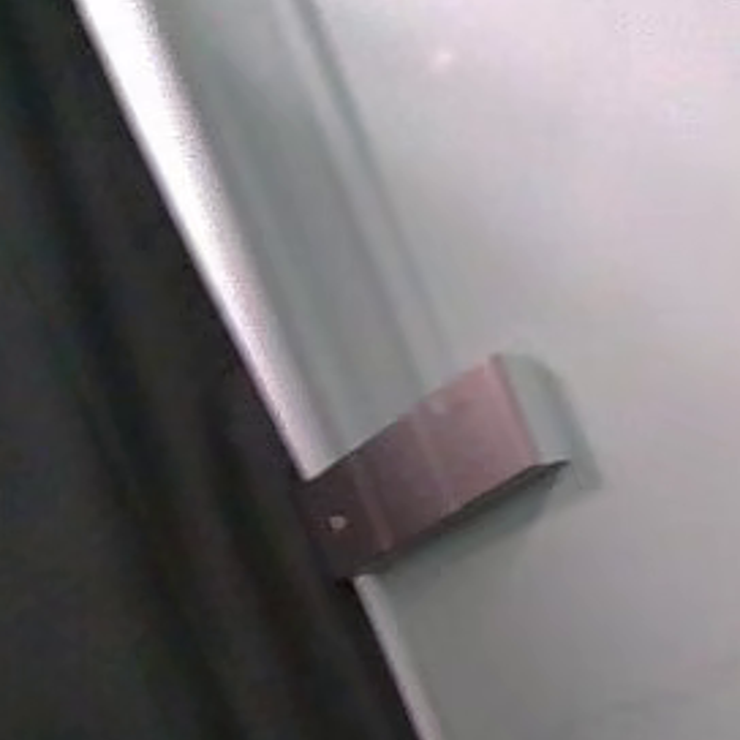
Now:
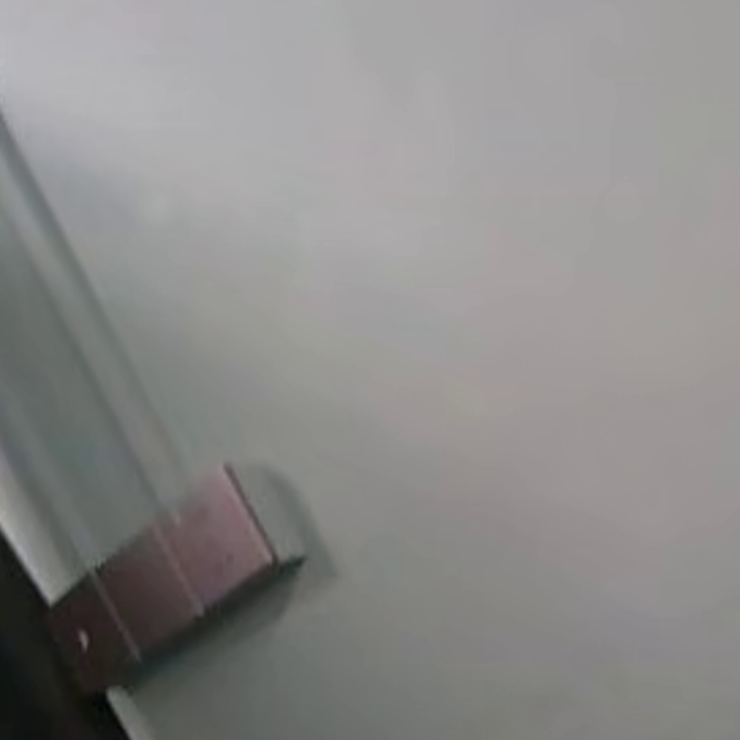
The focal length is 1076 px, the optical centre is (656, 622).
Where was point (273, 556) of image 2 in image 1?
[535, 458]
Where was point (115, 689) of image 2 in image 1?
[364, 576]
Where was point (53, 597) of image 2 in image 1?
[311, 474]
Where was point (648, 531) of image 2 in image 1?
out of view
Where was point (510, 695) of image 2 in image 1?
out of view
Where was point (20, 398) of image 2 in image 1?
[292, 261]
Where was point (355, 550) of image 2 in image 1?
[622, 461]
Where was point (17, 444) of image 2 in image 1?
[287, 310]
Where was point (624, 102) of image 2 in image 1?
out of view
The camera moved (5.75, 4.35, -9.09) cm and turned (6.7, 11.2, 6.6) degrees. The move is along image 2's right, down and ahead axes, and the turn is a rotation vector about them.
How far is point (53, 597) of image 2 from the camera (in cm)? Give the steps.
In image 1: (311, 474)
Lens distortion: small
With the camera's turn undone = (311, 474) rotated by (-6.7, -11.2, -6.6) degrees = (55, 650)
Parallax in y = 650 - 597 = 53 px
Pixels from centre = 650 - 622 = 28 px
Depth = (focal length * move down - pixels from centre * move ahead) / parallax = (1076 * 4.35 - 28 * (-9.09)) / 53 = (4680.6 - (-254.52)) / 53 = 4935.12 / 53 = 93.1 cm
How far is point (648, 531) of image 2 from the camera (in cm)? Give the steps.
In image 1: out of view, so can't triangulate
Estimated depth: about 75.6 cm
